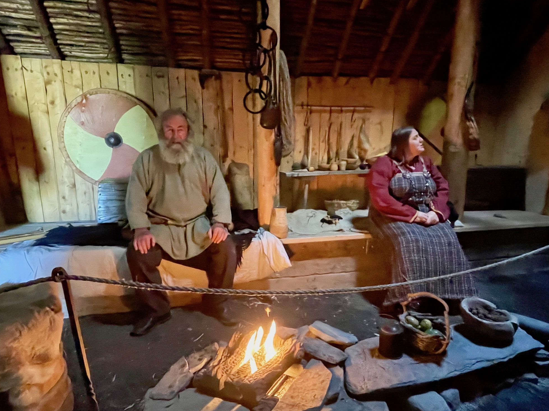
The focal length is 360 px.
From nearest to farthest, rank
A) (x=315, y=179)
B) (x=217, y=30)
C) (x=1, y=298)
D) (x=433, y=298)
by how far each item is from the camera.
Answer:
1. (x=1, y=298)
2. (x=433, y=298)
3. (x=217, y=30)
4. (x=315, y=179)

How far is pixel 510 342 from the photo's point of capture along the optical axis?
6.88 feet

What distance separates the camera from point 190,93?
156 inches

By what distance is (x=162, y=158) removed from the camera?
8.92 ft

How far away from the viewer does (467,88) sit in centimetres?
341

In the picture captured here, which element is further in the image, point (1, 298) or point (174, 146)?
point (174, 146)

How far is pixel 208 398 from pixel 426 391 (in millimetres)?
1151

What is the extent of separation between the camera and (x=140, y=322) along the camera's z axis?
2549 mm

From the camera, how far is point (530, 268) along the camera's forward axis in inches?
146

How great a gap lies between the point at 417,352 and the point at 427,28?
3384 millimetres

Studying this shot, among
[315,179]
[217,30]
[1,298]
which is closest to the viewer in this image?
[1,298]

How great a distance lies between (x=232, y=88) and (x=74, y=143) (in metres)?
1.72

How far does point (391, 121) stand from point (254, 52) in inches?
77.0

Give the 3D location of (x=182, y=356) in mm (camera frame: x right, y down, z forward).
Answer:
(-542, 897, 2095)

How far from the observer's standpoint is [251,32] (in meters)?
3.59

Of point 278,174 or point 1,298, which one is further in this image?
point 278,174

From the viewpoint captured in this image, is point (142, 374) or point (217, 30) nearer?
point (142, 374)

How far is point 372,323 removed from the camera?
2658mm

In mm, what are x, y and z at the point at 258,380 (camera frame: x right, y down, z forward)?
(-83, 889, 1784)

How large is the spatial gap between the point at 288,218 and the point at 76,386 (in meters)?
2.32

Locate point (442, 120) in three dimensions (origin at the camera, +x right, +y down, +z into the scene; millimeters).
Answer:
(2070, -1043, 4490)

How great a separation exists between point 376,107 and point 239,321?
10.2 ft

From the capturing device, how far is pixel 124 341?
95.5 inches
